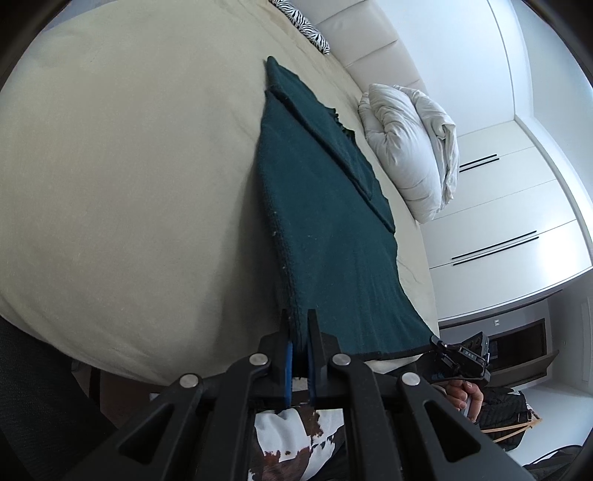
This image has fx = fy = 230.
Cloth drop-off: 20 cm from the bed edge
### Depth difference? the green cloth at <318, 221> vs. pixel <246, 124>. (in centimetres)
5.1 cm

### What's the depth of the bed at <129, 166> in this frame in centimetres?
10.8 cm

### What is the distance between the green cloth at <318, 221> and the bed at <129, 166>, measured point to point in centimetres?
20.3 cm

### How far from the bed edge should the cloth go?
The cloth should go 20 cm from the bed edge.

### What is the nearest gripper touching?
The edge of the dark green cloth

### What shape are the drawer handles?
The drawer handles are long, thin, straight bars.

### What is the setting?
It is a bedroom with a bed and white drawers.

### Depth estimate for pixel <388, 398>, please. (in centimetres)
6.0 cm

